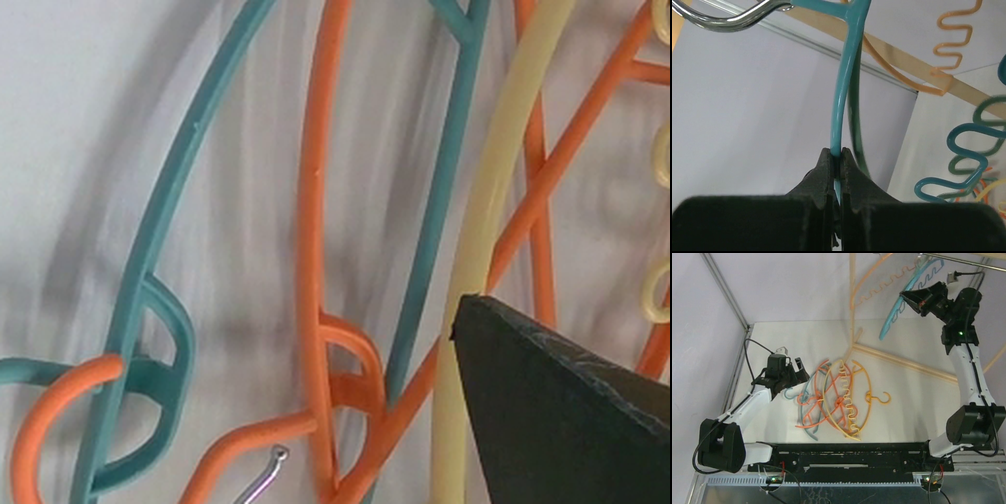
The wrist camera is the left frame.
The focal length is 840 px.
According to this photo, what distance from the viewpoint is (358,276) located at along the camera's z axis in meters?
0.275

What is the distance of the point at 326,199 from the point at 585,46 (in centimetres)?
11.1

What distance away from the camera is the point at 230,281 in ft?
0.834

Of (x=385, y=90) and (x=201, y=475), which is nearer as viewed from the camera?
(x=201, y=475)

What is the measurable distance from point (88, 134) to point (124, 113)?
0.012 metres

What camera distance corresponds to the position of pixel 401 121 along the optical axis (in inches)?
10.74

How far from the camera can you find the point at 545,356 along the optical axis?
117mm

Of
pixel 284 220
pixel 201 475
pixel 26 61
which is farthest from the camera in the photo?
pixel 284 220

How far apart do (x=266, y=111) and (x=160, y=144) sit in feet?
0.114

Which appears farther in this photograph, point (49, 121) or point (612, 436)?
point (49, 121)

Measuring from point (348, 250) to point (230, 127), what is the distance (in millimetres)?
57

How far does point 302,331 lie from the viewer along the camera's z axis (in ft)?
0.808

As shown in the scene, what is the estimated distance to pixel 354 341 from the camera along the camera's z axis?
0.253 meters

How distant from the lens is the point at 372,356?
258 millimetres

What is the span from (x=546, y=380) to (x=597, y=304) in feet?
0.727

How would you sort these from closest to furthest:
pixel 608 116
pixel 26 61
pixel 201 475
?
pixel 26 61 → pixel 201 475 → pixel 608 116

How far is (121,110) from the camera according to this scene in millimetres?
230

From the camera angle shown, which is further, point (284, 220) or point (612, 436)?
point (284, 220)

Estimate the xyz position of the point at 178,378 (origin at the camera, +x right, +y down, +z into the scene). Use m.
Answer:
(-0.046, 0.036, 0.237)

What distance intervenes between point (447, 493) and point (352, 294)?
2.61 inches

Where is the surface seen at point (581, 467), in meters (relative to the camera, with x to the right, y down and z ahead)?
(0.029, 0.025, 0.105)

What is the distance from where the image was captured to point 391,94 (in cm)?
26.9

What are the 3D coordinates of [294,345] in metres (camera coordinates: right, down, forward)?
(-0.014, 0.030, 0.269)
